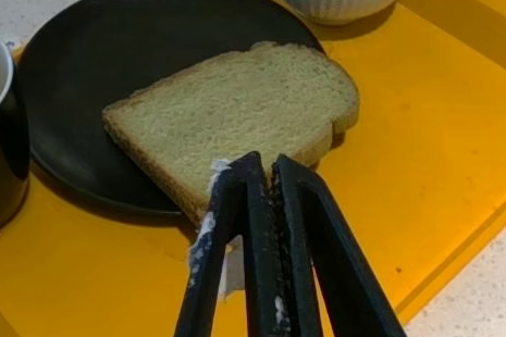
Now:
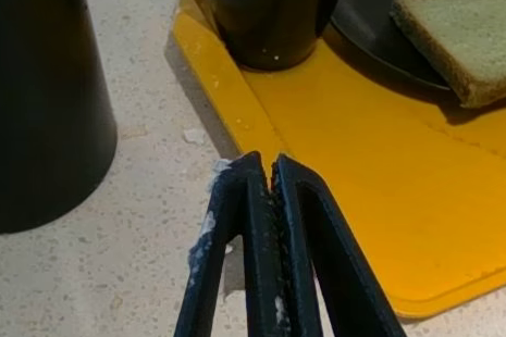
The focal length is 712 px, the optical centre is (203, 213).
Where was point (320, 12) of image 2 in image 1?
[12, 160]
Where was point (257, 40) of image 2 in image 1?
out of view
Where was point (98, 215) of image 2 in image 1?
out of view
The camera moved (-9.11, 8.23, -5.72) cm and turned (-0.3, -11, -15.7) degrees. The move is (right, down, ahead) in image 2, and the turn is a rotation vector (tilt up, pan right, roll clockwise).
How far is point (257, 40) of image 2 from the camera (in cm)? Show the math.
In image 1: out of view, so can't triangulate
Depth: about 44.5 cm
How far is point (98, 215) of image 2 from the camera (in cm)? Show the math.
In image 1: out of view, so can't triangulate
Depth: about 41.0 cm
